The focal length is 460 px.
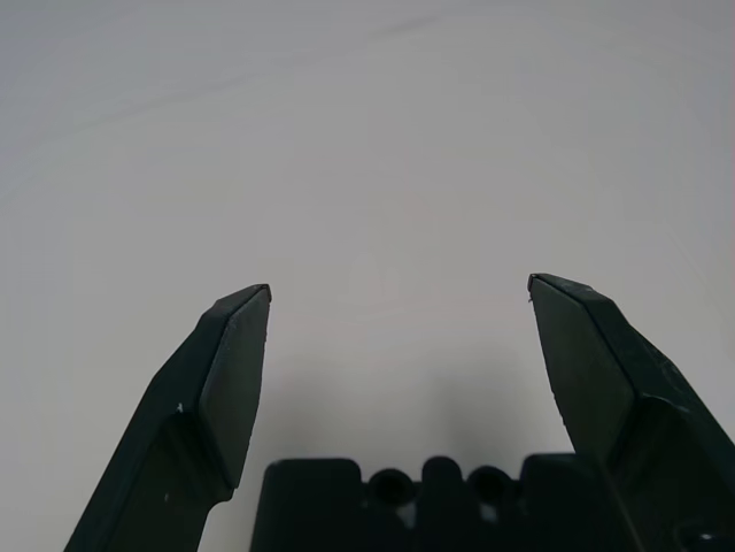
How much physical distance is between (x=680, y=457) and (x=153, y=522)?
0.266 ft

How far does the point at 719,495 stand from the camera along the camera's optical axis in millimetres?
63

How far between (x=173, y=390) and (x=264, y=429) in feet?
0.362

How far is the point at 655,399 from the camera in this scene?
7.3 cm

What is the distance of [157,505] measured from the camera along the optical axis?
69 millimetres

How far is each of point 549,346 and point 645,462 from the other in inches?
1.40

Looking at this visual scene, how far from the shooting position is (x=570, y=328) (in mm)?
99

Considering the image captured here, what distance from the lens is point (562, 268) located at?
222 mm

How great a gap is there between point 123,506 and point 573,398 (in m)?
0.085

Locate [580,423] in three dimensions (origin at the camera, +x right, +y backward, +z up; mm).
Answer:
(43, -92, -30)

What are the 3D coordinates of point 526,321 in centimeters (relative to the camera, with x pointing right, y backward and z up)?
(7.1, -20.4, -1.9)

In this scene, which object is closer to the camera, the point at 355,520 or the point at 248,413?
the point at 355,520

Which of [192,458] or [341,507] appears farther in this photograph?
[192,458]

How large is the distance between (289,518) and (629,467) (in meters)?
0.061

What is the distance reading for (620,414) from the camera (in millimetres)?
78

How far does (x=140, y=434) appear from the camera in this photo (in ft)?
0.228

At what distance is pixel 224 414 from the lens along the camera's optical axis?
0.276ft

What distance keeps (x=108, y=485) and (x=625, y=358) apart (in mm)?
85

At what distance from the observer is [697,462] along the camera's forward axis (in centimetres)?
6.6

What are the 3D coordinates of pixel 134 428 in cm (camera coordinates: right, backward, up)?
(-3.7, -7.0, -2.3)
